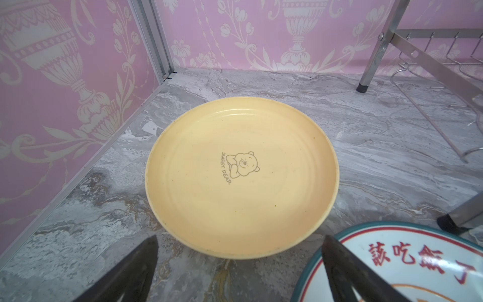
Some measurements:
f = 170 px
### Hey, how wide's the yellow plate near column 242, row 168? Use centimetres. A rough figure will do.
Roughly 19 centimetres.

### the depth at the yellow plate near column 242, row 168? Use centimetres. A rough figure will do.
About 20 centimetres.

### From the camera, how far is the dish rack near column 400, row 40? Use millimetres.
Estimated at 236 millimetres.

